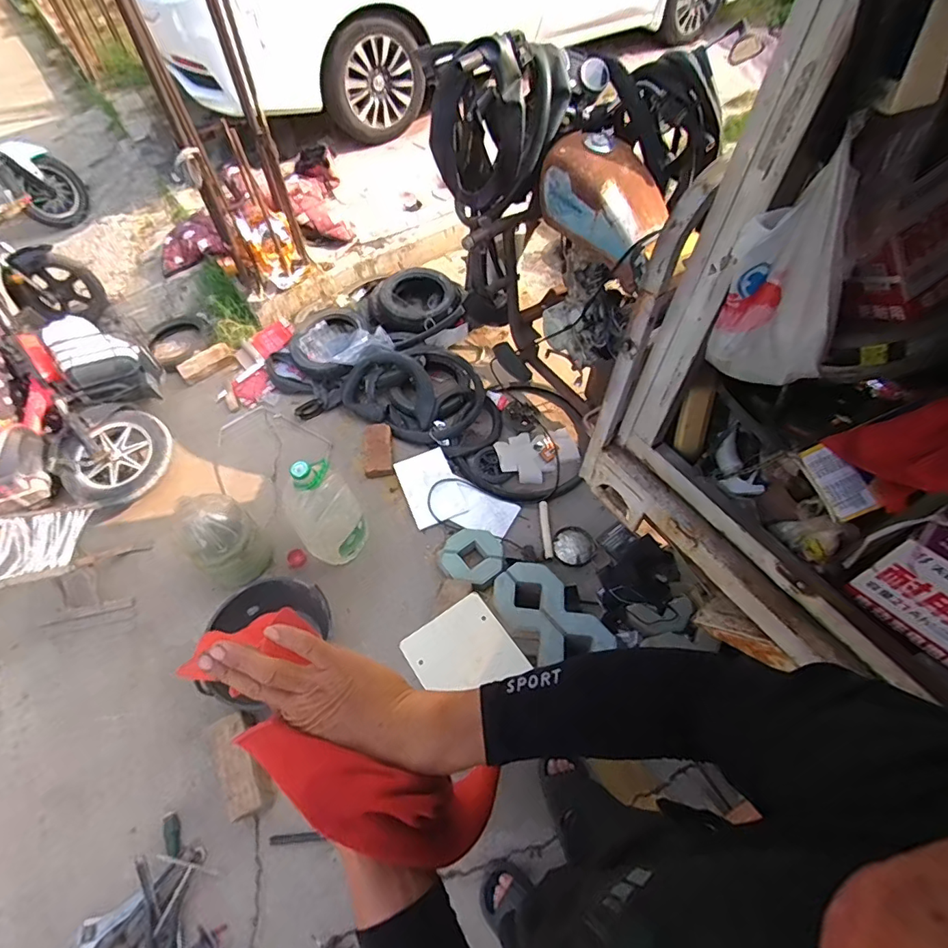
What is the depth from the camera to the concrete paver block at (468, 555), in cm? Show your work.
Edge pixels: (437, 559), (506, 559)
Real size parallel to the image plane ≈ 23.7 cm
Apparent size = 506 - 437 = 69 px
Focal length ≈ 500 px
Depth = focal length * real size / apparent size = 500 * 23.7 / 69 = 171.7 cm
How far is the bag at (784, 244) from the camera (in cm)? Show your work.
Edge pixels: (851, 121), (777, 386)
Real size parallel to the image plane ≈ 42.1 cm
Apparent size = sqrt((851 - 777)^2 + (386 - 121)^2) = 275 px
Depth = focal length * real size / apparent size = 500 * 42.1 / 275 = 76.5 cm
